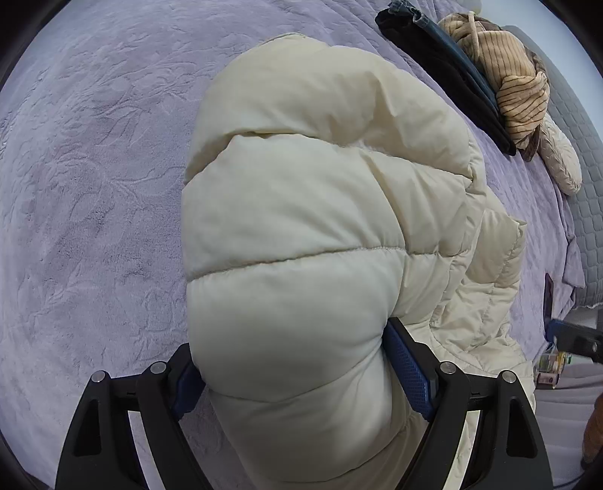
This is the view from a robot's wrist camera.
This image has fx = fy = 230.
The cream puffer jacket at <320, 226> sits 72 mm from the camera.
As for point <286, 92> and point <123, 322>, the farther away is point <123, 322>.
Looking through the camera, point <367, 409> is about 81 mm away.
Comparing point <262, 280> and point <172, 307>, the smaller distance from the camera belongs to point <262, 280>.
For point <323, 406> versus point <439, 189>, the deeper object is point <439, 189>.
Going straight from point <367, 409> to the cream puffer jacket at <320, 226> covers 80 mm.
